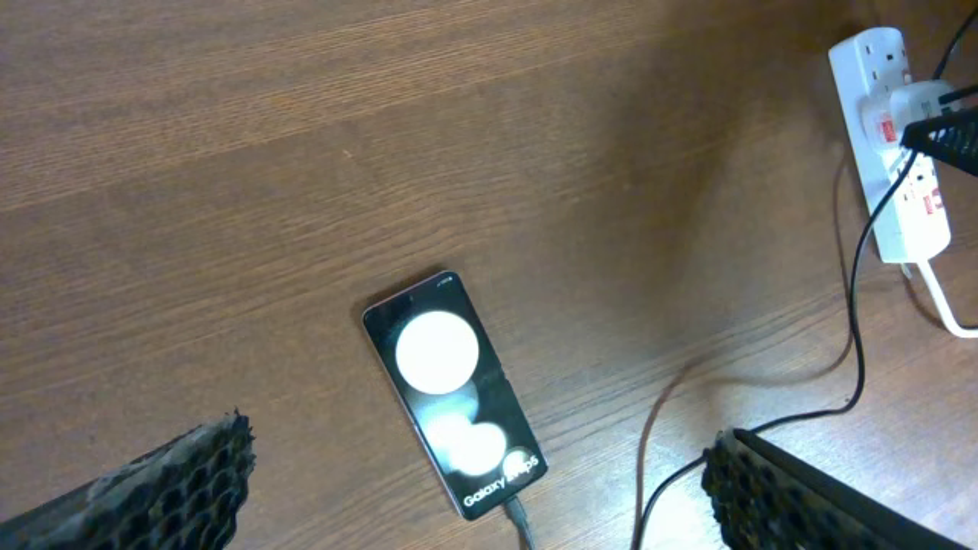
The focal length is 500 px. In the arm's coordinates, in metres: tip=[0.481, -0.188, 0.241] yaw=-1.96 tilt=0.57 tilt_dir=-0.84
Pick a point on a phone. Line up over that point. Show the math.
Phone: pixel (422, 326)
Where the gripper would land: (389, 345)
Offset right in the image ≈ 0.022 m
Offset up in the image ≈ 0.013 m
Image right, in the arm's axes = (cos(yaw), sin(yaw)) = (cos(-1.96), sin(-1.96)) = (-0.379, -0.925)
Image up, in the arm's axes = (-sin(yaw), cos(yaw)) = (0.925, -0.379)
Move = offset right × image right + offset up × image up = 0.022 × (-0.379, -0.925) + 0.013 × (0.925, -0.379) = (0.004, -0.025) m
New position = tip + move = (0.481, -0.188) + (0.004, -0.025) = (0.485, -0.213) m
Distance to move = √(0.004² + (-0.025)²) = 0.025 m
Lined up to begin with (within 0.02 m)? 0.025 ≥ 0.02, so no
